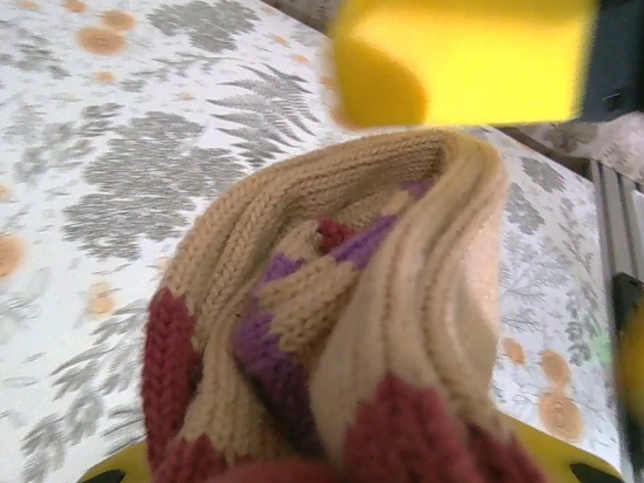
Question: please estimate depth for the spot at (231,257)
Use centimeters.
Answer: Depth: 8.2 centimeters.

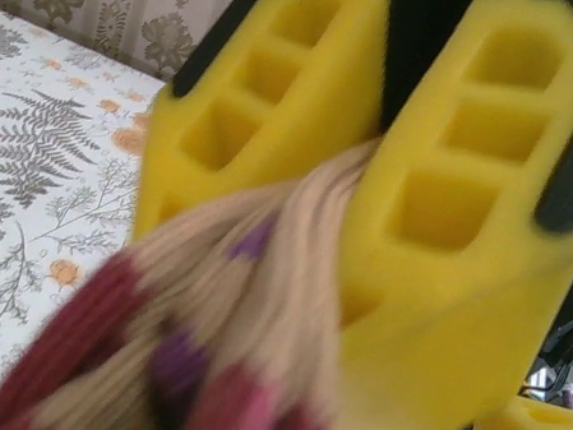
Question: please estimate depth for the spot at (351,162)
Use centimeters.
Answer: Depth: 6.8 centimeters.

